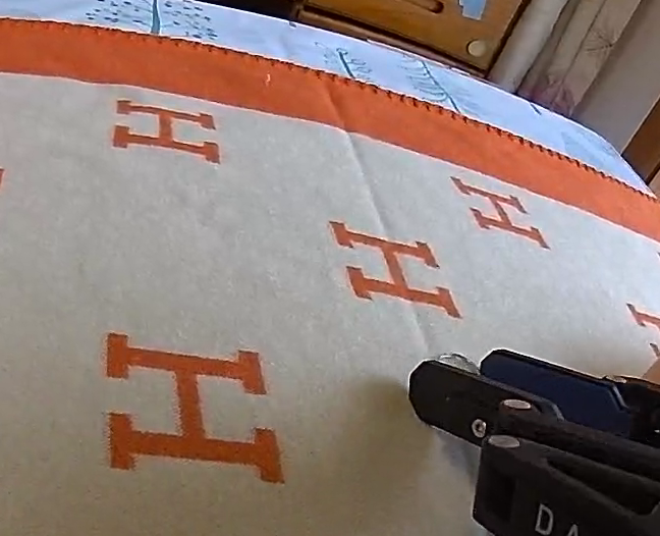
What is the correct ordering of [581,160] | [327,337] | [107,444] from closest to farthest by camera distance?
[107,444] < [327,337] < [581,160]

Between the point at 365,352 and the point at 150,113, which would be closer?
the point at 365,352

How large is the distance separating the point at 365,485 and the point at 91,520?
7.4cm

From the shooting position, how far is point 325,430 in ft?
0.565

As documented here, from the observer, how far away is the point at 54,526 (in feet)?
0.400

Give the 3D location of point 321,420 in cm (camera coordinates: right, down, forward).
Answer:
(-0.2, 4.3, 17.4)

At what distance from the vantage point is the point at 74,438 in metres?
0.141

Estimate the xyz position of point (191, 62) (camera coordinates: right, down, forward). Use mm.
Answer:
(-73, -117, 331)

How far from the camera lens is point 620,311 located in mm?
304

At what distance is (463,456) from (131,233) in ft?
0.429

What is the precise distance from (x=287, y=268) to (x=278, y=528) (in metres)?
0.100

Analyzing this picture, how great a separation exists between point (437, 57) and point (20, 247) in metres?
0.939

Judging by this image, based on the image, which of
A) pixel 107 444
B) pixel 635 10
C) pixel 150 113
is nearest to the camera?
pixel 107 444

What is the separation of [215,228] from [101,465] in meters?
0.106

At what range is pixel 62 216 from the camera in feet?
0.658

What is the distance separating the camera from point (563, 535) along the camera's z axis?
0.321ft

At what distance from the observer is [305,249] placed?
233 mm

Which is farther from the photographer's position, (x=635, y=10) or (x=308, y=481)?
(x=635, y=10)

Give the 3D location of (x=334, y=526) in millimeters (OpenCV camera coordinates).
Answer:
(2, 65, 149)

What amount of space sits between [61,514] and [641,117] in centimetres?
98.7

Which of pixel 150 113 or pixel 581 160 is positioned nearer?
pixel 150 113

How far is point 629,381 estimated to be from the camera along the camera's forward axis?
0.569 ft

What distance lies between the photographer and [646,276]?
0.354m
